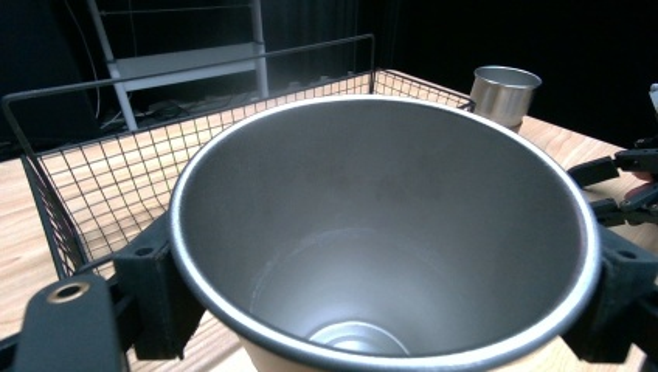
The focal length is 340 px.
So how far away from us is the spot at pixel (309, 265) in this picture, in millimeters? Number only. 137
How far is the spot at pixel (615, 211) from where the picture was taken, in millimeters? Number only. 278
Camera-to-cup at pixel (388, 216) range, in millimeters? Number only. 134
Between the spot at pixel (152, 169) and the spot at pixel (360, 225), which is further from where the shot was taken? spot at pixel (152, 169)
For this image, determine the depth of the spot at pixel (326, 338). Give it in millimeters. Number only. 144
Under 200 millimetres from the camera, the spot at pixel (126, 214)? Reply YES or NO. NO
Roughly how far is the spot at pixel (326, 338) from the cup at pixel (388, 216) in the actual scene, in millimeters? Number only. 60
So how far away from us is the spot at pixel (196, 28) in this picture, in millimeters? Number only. 1809
